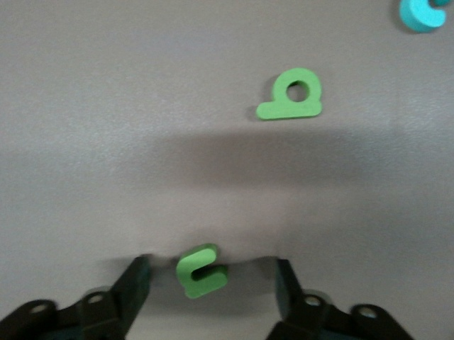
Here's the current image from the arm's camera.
[request] How much left-right adjustment before the fingers are lined up with the teal curl at x=422, y=12?
[reply] 104 mm to the right
[request] How much left-right adjustment before the fingers are lined up with the small green letter at x=201, y=271?
[reply] 5 mm to the left
